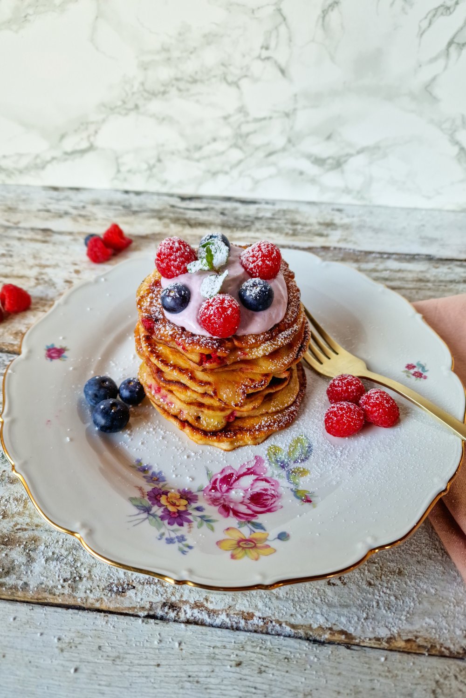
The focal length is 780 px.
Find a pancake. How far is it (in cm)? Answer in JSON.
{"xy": [223, 372], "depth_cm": 40.9}
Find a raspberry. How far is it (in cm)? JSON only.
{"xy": [220, 315], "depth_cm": 37.7}
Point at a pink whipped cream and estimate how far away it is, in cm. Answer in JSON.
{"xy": [232, 290], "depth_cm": 39.8}
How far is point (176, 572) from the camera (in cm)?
34.0
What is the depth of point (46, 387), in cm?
43.4
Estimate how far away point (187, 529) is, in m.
0.366
